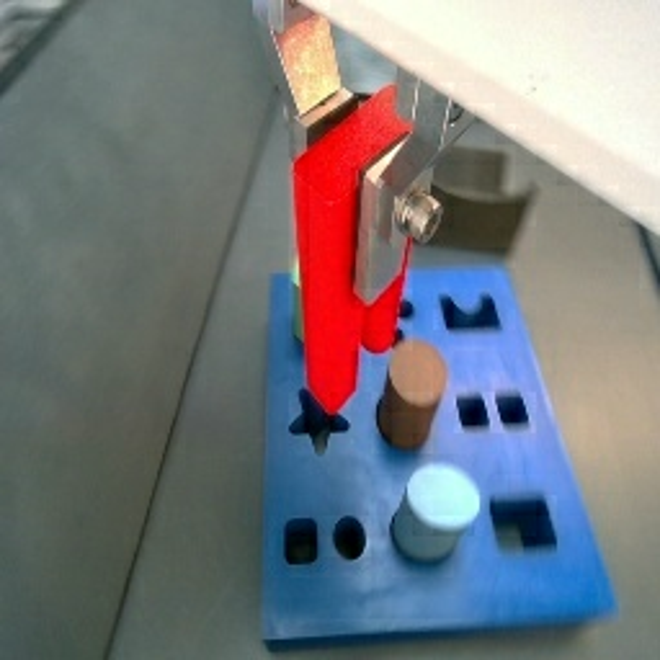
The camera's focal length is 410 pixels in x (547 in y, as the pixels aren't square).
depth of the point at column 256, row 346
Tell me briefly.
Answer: It's 41 cm away.
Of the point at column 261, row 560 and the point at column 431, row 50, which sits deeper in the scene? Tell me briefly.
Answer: The point at column 261, row 560 lies farther out.
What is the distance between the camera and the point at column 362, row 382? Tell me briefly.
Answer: Roughly 33 cm.
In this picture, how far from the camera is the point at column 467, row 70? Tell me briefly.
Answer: Approximately 7 cm.
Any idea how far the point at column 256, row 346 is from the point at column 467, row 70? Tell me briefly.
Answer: It comes to 35 cm.
